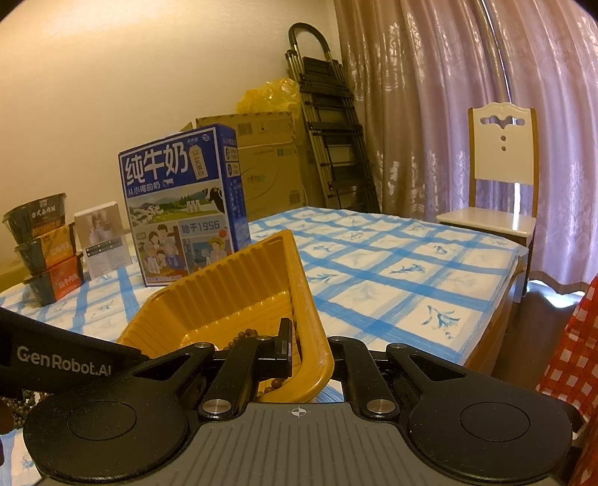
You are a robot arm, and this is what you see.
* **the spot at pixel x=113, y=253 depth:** 0.64 meters
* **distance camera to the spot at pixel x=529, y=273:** 1.05 meters
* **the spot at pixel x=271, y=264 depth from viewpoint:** 0.34 meters
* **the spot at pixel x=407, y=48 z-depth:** 1.23 meters
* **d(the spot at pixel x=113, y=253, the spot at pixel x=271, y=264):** 0.56 meters
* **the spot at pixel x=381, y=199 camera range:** 1.84 meters
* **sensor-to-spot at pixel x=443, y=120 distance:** 1.27 meters
